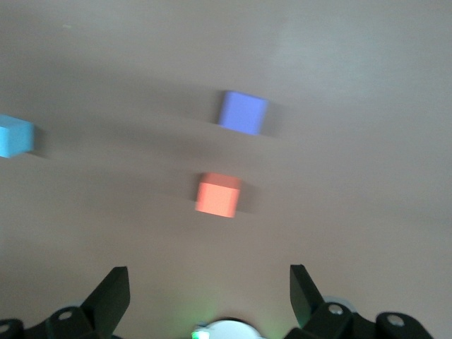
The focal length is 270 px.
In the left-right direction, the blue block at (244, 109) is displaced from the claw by 4.0 cm right.
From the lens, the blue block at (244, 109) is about 44.5 cm away.
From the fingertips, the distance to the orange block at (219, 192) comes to 33.9 cm.
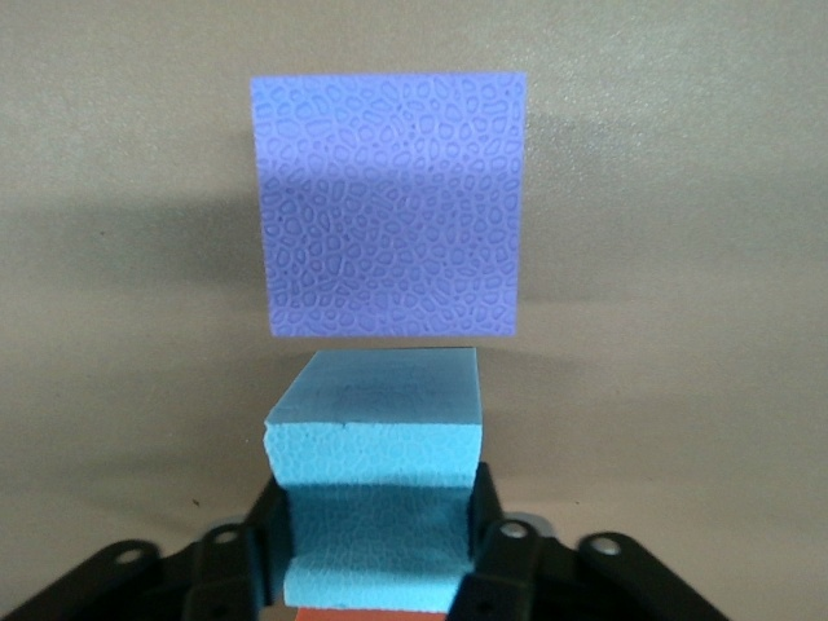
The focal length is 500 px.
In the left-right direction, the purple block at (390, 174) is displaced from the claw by 0.4 cm right.
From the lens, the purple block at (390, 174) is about 10.8 cm away.
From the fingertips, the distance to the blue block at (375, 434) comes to 4.4 cm.
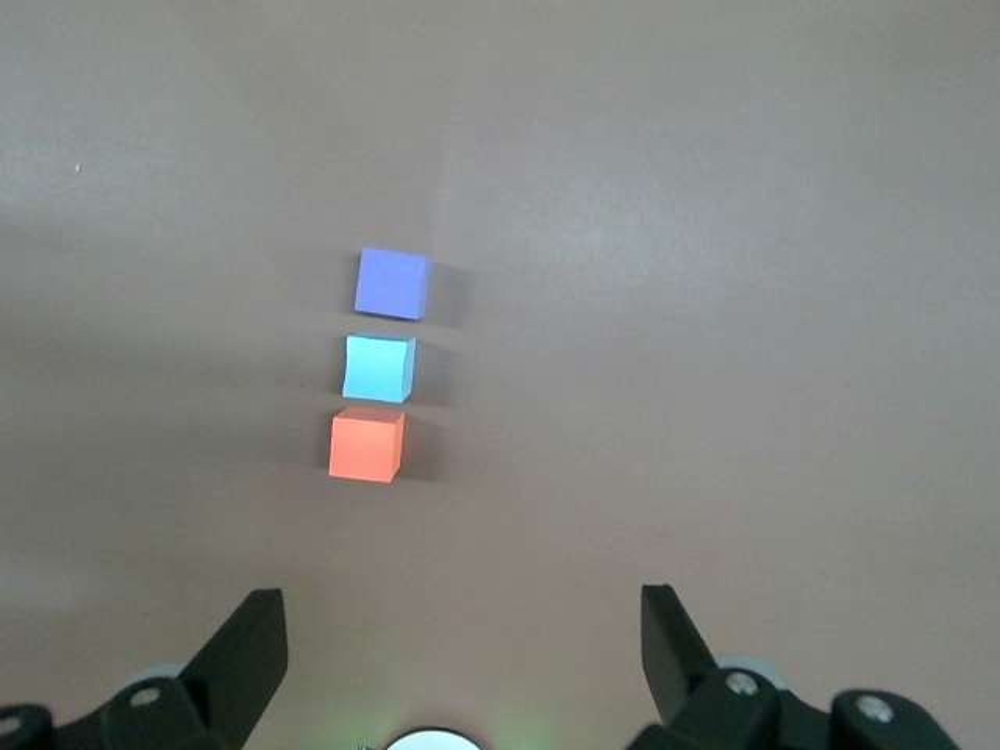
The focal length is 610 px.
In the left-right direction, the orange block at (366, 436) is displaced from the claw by 12.0 cm left.
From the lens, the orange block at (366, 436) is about 59.4 cm away.
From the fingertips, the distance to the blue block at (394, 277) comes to 44.2 cm.
